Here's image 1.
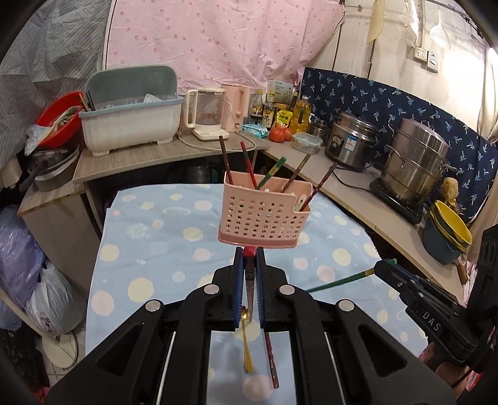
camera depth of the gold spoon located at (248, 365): 21.0 cm
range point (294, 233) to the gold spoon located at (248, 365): 29.2 cm
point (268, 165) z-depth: 96.7 cm
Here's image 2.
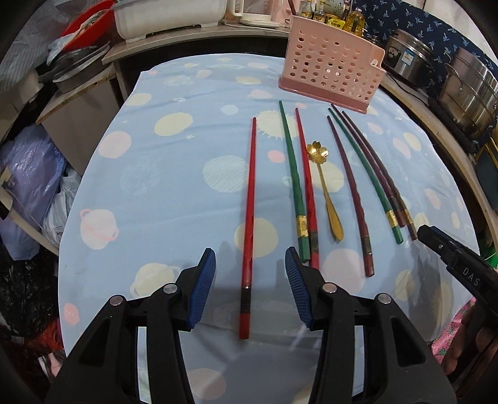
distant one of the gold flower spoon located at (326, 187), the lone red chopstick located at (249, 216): The gold flower spoon
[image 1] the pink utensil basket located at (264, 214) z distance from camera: 37.8 cm
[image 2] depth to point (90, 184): 15.7 cm
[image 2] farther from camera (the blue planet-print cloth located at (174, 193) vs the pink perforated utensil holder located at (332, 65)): The pink perforated utensil holder
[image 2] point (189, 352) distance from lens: 10.1 cm
